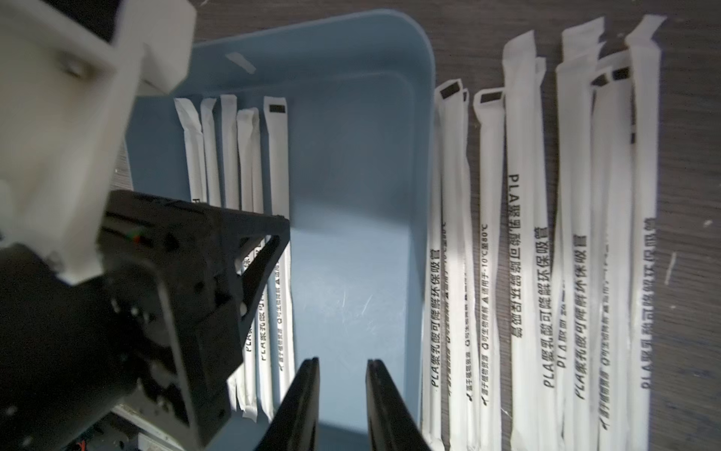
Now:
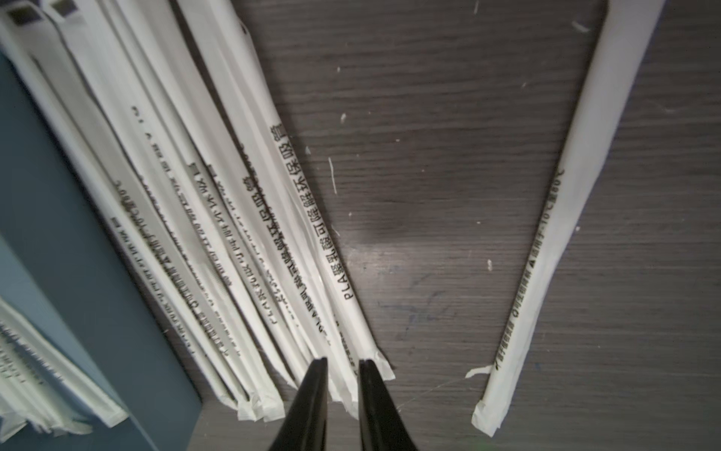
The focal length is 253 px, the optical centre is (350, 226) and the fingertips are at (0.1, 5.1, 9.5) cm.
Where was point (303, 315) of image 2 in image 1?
[593, 389]
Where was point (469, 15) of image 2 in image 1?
out of view
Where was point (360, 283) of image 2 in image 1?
[656, 376]
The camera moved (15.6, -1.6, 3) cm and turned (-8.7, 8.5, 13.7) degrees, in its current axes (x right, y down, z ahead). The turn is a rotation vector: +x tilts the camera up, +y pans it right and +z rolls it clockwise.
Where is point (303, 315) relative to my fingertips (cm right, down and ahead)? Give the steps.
In image 1: (593, 389)
Lens distortion: small
Corrected for the turn = (593, 389) rotated by (8.7, -8.5, -13.7) degrees = (539, 278)
Shift in x = 539 - 303 = 236 px
Pixels from centre = 539 - 350 = 189 px
Depth = (focal length * move right - pixels from centre * move ahead) / shift = (253 * 15.6 - 189 * 3) / 236 = (3946.8 - 567) / 236 = 3379.8 / 236 = 14.3 cm
Right of the camera: about -2.7 cm
Down from the camera: about 4.7 cm
From the fingertips = (right, down, depth) - fingertips = (-2.7, 4.7, 14.3) - (0.1, 5.1, 9.5) = (-2.8, -0.4, 4.8) cm
Between the fingers? no
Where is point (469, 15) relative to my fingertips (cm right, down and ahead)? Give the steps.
In image 1: out of view, so can't triangulate
Depth: about 9.5 cm
Right of the camera: about 4.5 cm
Down from the camera: about -7.4 cm
From the fingertips = (right, down, depth) - fingertips = (4.5, -7.4, 9.5) - (0.1, 5.1, 9.5) = (4.4, -12.5, 0.0) cm
Between the fingers? no
